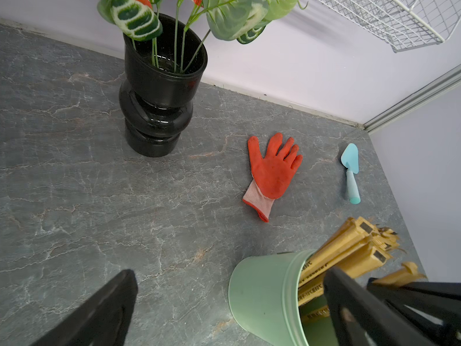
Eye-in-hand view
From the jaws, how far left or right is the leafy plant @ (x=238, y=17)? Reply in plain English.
1.1 centimetres to the right to line up with the leafy plant @ (x=238, y=17).
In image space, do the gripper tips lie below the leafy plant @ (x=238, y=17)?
Yes.
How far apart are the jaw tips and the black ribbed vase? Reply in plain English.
About 20.1 centimetres straight-line.
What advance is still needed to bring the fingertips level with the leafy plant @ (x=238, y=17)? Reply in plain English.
Something like 15.0 centimetres.
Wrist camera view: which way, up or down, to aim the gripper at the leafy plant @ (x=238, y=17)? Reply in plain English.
Shift up.
